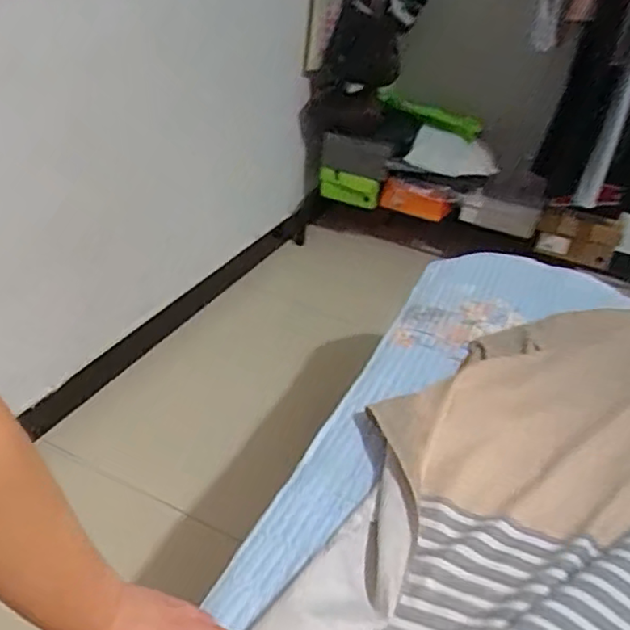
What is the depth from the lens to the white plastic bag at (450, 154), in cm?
174.9
